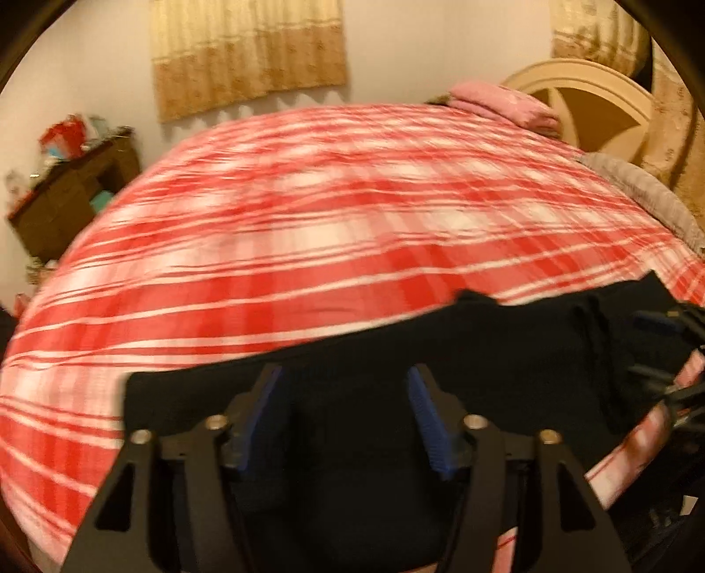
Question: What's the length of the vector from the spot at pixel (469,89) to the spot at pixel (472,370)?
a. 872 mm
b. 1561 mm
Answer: b

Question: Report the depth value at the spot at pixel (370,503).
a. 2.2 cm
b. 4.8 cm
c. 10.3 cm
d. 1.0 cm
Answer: c

